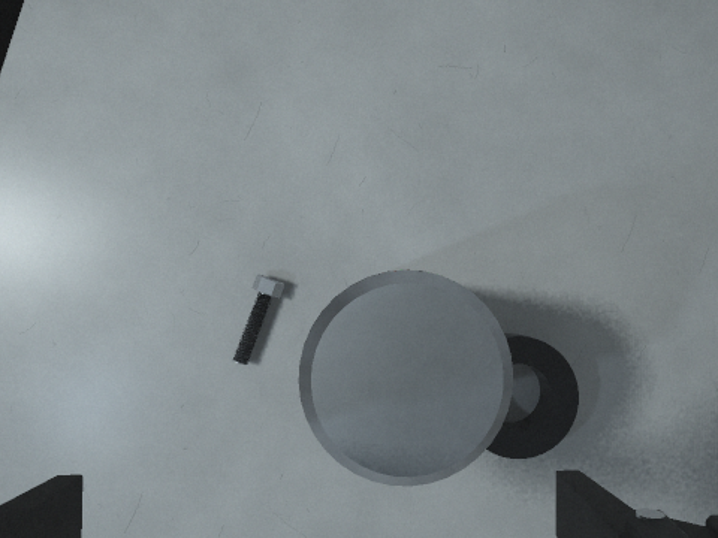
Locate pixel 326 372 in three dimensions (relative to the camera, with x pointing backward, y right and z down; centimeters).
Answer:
(-17.8, -0.9, 3.1)

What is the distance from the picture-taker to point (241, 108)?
0.998 ft

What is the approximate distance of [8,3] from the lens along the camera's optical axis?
730 millimetres

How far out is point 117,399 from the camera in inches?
11.79

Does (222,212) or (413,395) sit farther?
(222,212)

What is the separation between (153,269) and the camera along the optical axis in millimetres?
302

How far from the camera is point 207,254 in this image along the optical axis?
0.302m

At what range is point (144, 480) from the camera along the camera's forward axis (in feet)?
0.979

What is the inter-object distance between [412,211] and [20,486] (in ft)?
0.761

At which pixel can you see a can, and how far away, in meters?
(406, 378), 0.178 meters

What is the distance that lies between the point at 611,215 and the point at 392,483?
19.5 centimetres

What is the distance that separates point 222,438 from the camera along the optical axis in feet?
0.981

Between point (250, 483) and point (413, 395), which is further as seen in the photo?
point (250, 483)

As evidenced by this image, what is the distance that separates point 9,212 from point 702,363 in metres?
0.356

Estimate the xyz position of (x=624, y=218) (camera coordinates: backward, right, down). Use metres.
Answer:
(-0.302, 0.138, -0.026)

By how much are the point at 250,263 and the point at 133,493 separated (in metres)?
0.125

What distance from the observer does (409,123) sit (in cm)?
30.4

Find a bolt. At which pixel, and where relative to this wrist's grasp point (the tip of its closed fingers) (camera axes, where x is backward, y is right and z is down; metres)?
(258,316), offset (-0.161, -0.041, -0.029)
